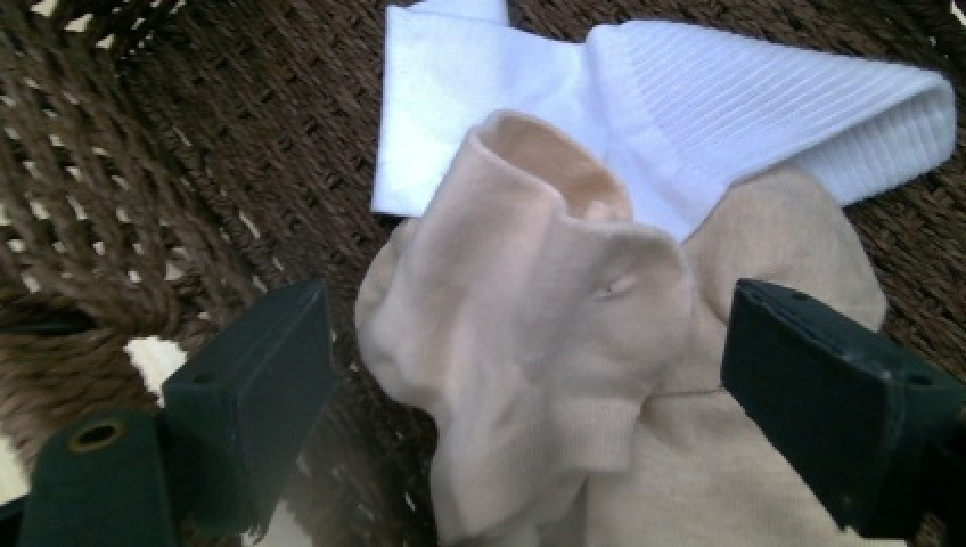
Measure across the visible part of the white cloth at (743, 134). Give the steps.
Real size ≈ 18.9 cm
Opposite edges: (384, 102), (949, 153)
Apparent size = √((949 − 384)² + (153 − 102)²) = 567 px
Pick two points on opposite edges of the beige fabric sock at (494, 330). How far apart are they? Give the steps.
Real size ≈ 10.3 cm
Opposite edges: (386, 249), (632, 433)
Apparent size = √((632 − 386)² + (433 − 249)²) = 307 px
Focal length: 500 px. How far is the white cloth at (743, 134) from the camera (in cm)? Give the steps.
Depth = focal length × real size / apparent size = 500 × 18.9 / 567 = 16.7 cm
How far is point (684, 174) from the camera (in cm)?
15.9
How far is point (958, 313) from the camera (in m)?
0.16
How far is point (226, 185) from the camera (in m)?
0.20
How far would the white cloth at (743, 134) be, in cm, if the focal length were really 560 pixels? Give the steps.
Depth = focal length × real size / apparent size = 560 × 18.9 / 567 = 18.7 cm
